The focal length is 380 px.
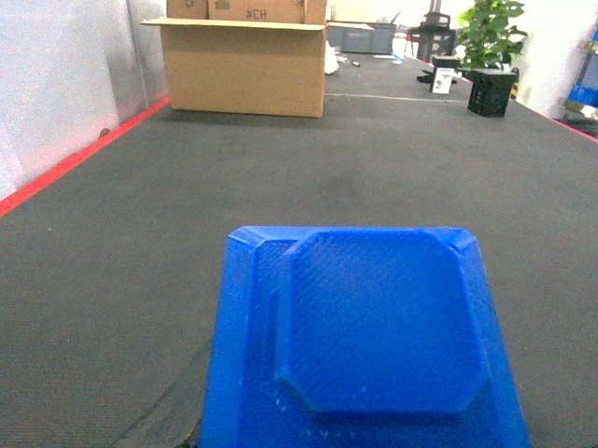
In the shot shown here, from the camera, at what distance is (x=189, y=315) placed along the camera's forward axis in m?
0.413

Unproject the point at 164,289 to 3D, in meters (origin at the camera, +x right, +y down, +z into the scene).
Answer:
(-0.169, 0.068, 0.448)

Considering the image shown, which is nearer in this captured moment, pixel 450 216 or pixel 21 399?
pixel 21 399

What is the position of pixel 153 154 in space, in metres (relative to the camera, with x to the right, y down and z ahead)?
(-0.340, -0.174, 0.835)

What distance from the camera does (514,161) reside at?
2.918ft

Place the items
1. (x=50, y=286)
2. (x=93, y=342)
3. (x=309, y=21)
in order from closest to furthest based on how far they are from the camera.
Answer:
(x=93, y=342)
(x=50, y=286)
(x=309, y=21)

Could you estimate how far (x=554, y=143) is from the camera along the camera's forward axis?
1028 mm

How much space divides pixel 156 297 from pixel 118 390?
0.405 ft

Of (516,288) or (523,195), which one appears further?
(523,195)

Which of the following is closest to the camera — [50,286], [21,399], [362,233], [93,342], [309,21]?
[362,233]

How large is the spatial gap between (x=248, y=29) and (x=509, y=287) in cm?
92.2

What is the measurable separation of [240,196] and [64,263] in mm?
287

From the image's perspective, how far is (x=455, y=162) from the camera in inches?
34.07

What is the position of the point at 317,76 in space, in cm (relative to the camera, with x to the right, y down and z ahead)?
(2.8, -44.7, 107.4)

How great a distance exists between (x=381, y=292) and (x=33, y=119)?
857 millimetres

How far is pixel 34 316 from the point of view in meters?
0.401

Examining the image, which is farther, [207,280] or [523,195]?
[523,195]

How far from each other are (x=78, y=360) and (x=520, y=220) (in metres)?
0.653

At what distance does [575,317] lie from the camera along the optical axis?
0.429 meters

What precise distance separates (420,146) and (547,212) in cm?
37.1

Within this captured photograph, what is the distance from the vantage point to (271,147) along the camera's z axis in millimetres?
899

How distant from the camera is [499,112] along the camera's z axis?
1.253 meters

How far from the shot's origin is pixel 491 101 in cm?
123.0
